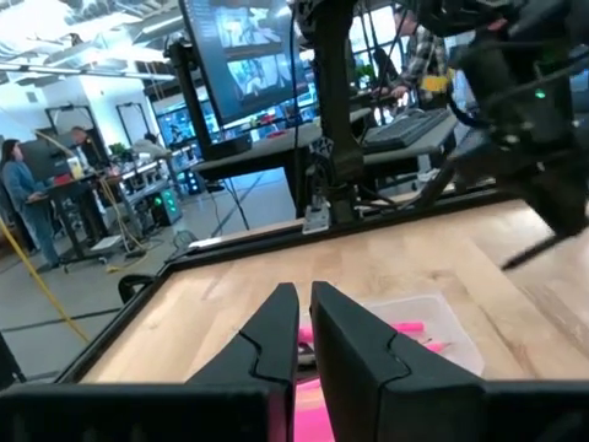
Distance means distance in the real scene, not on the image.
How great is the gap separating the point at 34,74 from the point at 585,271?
580.0 cm

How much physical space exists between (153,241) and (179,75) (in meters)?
3.040

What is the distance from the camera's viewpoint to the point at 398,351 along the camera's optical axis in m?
0.067

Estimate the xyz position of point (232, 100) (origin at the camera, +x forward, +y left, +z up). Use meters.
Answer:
(1.205, 0.191, 0.368)

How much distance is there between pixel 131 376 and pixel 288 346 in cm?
48.1

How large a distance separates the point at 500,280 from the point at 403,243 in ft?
0.612

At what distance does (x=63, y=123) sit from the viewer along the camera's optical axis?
4.639 metres

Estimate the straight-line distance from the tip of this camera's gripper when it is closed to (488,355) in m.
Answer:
0.323

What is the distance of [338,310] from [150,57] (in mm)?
5613

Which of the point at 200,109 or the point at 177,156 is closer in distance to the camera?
the point at 200,109

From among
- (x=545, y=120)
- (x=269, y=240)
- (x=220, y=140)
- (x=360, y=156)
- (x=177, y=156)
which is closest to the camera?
(x=545, y=120)

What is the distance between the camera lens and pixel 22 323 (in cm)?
293.8

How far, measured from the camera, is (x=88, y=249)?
4.013 metres

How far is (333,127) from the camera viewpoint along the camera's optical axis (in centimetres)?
66.8

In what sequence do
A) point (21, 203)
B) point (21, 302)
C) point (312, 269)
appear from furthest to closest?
point (21, 203) > point (21, 302) > point (312, 269)

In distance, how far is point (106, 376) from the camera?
1.592 ft

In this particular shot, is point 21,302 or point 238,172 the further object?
point 21,302

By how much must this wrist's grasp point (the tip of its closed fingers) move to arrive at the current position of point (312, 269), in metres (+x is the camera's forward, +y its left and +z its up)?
(0.531, -0.026, -0.058)

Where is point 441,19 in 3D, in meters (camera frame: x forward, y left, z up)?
(0.403, -0.143, 0.199)

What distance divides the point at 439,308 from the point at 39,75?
5722 millimetres

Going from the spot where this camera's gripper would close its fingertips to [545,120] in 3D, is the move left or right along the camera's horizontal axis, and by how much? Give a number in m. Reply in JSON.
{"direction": "right", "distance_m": 0.220}

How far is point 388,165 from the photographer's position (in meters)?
1.003

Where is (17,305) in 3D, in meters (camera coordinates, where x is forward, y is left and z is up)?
(3.392, 2.515, -0.765)

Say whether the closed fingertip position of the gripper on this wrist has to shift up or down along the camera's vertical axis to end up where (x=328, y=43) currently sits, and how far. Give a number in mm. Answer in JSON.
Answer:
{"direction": "up", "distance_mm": 284}

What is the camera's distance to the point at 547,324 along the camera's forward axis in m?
0.385

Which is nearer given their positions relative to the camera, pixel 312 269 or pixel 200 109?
pixel 312 269

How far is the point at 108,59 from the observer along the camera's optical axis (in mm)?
4822
